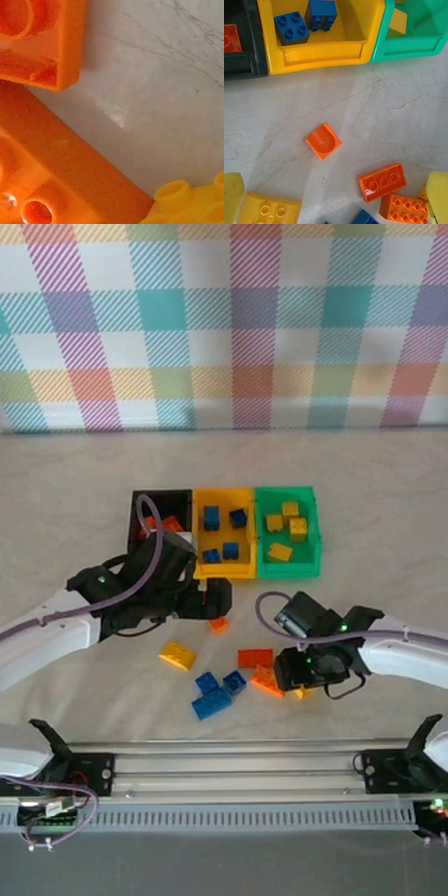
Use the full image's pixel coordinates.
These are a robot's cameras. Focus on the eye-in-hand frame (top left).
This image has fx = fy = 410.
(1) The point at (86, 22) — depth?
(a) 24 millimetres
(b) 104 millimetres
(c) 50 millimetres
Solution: (b) 104 millimetres
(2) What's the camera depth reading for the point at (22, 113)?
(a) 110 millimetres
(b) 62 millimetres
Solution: (a) 110 millimetres
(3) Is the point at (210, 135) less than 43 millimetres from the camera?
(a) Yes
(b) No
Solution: (b) No
